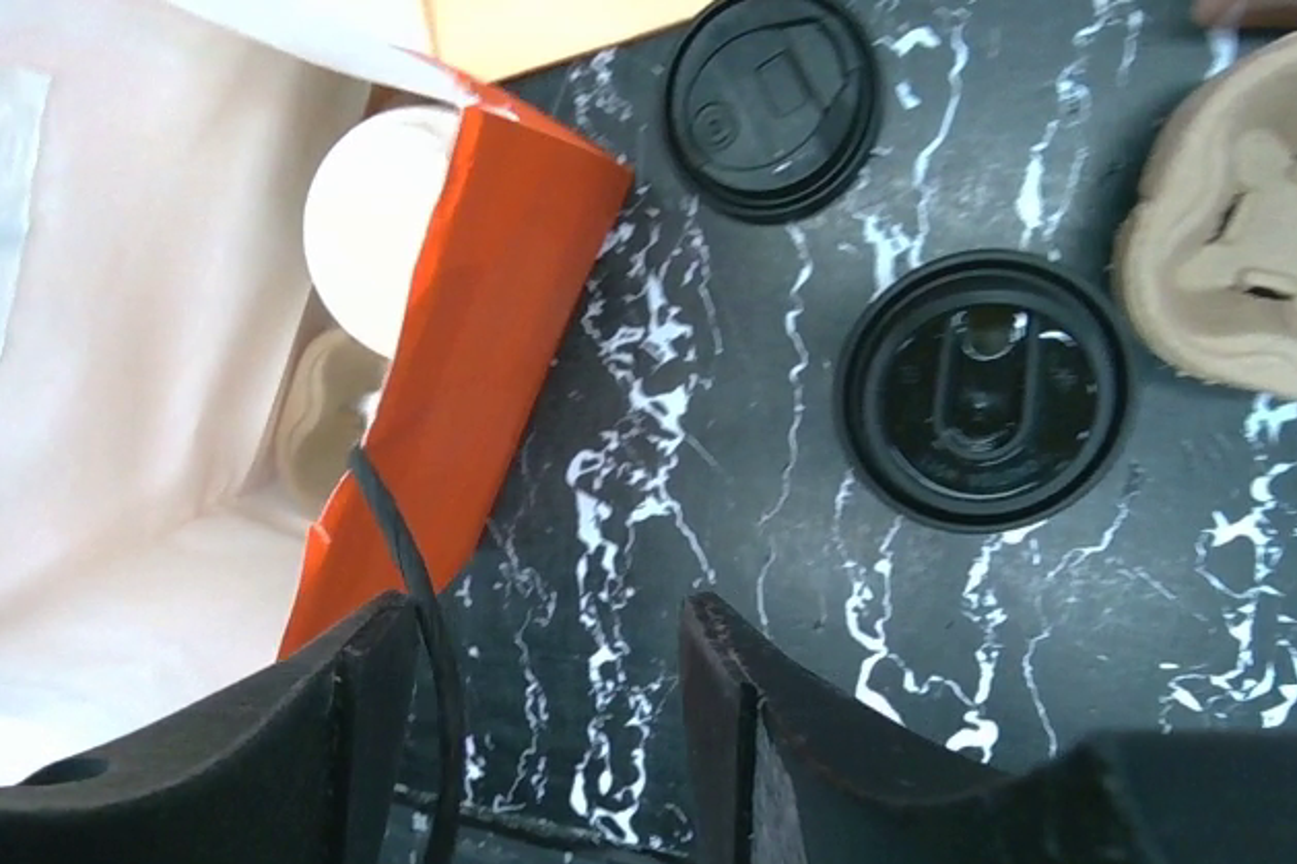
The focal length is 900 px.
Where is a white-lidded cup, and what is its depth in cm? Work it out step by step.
Position in the image: (382, 170)
Edges: (336, 323), (400, 108)
Span in pixels = √((400 - 336)² + (323 - 108)²) = 224 px
True span ≈ 7.7 cm
Depth = focal length · true span / span in pixels = 900 · 7.7 / 224 = 30.9 cm
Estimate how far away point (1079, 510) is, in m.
0.38
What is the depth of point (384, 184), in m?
0.31
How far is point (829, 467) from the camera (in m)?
0.41
